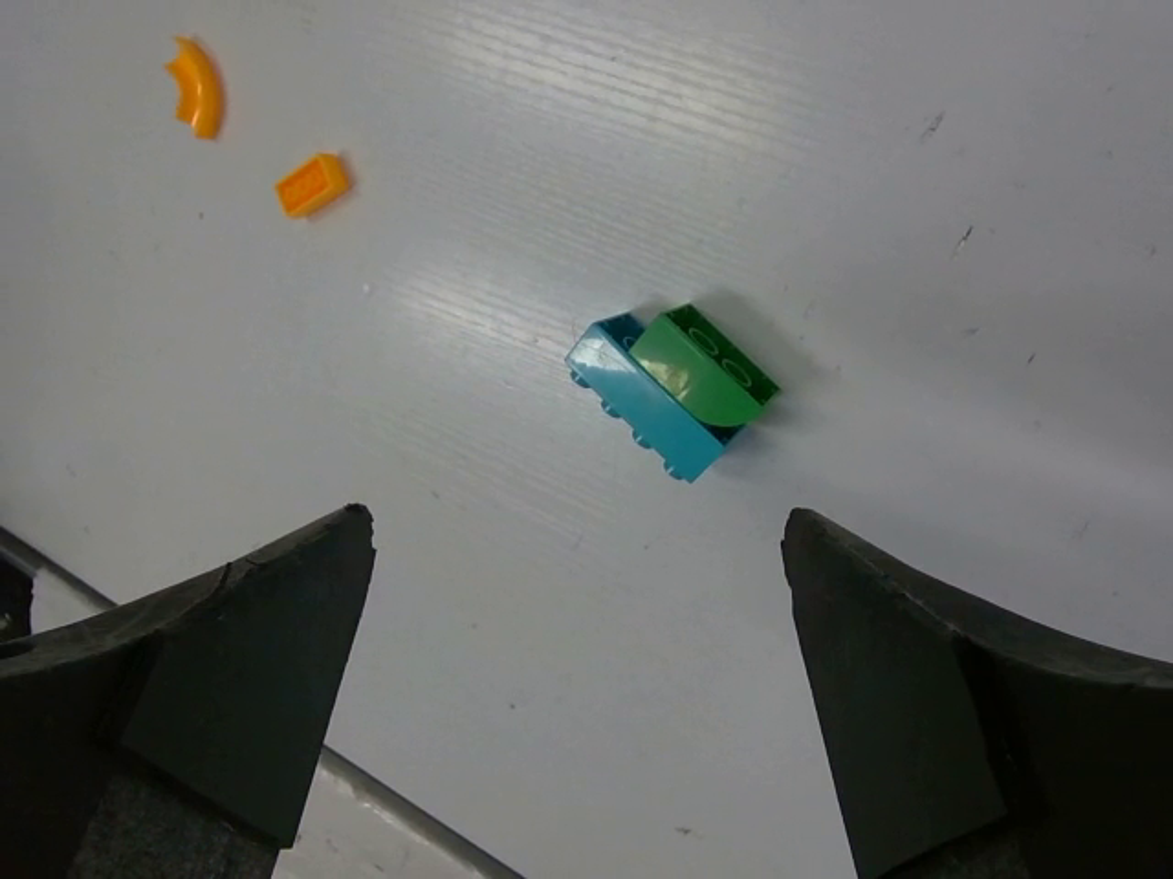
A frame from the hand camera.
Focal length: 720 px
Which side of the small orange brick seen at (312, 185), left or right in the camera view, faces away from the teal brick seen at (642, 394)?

left

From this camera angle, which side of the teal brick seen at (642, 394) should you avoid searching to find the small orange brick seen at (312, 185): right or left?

right

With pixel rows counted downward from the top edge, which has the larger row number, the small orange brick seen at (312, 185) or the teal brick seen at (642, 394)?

the teal brick

